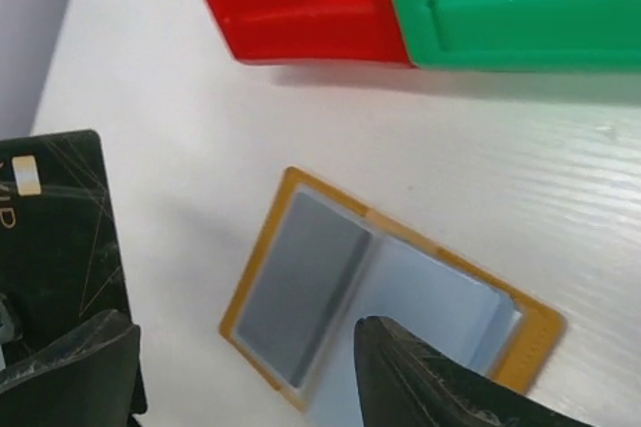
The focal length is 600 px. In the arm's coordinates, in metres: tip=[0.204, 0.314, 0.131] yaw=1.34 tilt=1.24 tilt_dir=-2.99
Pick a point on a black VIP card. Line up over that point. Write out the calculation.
Black VIP card: pixel (35, 178)
Where the gripper would land: (471, 347)
Gap right in the image ≈ -0.054 m
Gap up in the image ≈ 0.045 m
Image right, in the arm's axes = (cos(yaw), sin(yaw)) = (cos(1.34), sin(1.34)) = (0.229, 0.973)
Image up, in the arm's axes = (-sin(yaw), cos(yaw)) = (-0.973, 0.229)
Move = gap right × image right + gap up × image up = -0.054 × (0.229, 0.973) + 0.045 × (-0.973, 0.229) = (-0.056, -0.042) m
New position = tip + move = (0.204, 0.314) + (-0.056, -0.042) = (0.148, 0.272) m
Distance to move = √((-0.056)² + (-0.042)²) = 0.070 m
Already lined up (within 0.02 m)? 0.070 ≥ 0.02, so no
